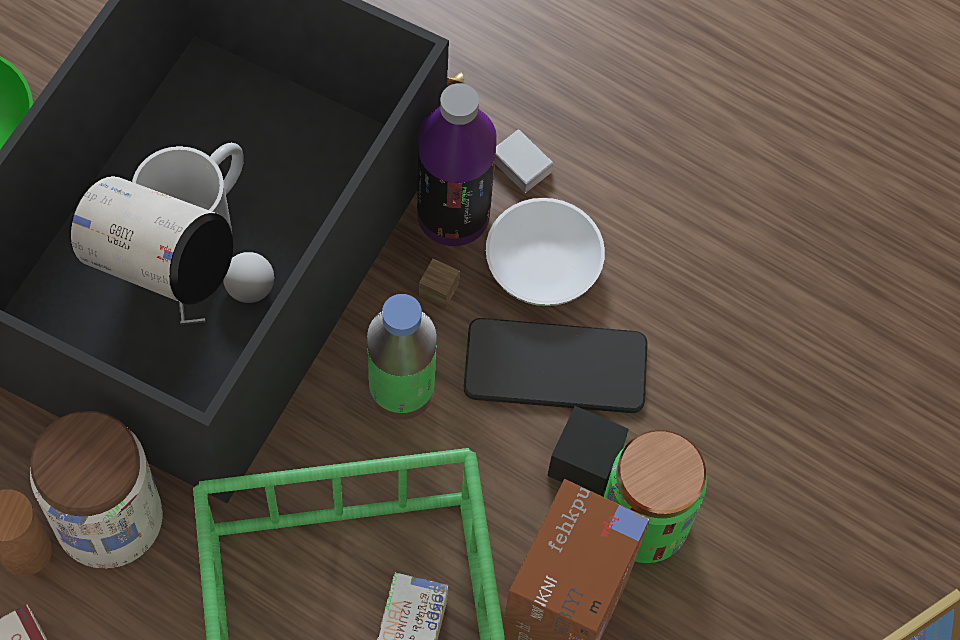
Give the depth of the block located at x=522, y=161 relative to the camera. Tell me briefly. Estimated at 1.66m.
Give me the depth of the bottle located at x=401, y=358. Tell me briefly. 1.47m.
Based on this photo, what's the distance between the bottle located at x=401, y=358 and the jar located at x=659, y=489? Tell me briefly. ~0.22m
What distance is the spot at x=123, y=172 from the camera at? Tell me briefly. It's roughly 1.66m from the lens.
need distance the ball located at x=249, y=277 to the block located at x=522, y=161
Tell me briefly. roughly 0.27m
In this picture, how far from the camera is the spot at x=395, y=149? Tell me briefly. The spot at x=395, y=149 sits about 1.53m away.
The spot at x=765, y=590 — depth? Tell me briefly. Around 1.53m.
